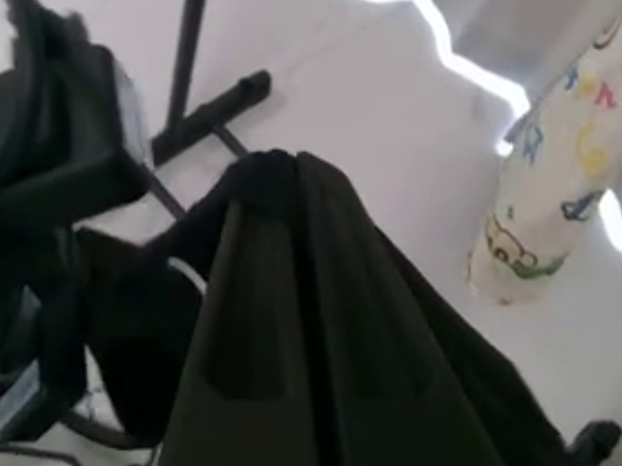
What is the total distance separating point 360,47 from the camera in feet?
4.272

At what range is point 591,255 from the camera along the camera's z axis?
1239 millimetres

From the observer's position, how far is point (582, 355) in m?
1.154

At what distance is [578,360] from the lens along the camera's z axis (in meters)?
1.151

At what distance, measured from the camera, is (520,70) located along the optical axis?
137.3 centimetres

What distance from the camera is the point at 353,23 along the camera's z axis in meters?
1.325

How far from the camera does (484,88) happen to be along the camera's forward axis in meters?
1.334

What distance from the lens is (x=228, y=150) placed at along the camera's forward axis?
114.4cm

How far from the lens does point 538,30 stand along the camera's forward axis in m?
1.375

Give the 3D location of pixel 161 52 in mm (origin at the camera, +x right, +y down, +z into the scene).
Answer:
(-252, -304, 1191)

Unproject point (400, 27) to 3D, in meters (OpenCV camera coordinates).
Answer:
(0.161, -0.379, 1.347)

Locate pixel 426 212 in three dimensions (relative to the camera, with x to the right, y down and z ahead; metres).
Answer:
(0.181, -0.034, 1.190)

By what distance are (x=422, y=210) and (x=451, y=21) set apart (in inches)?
16.57
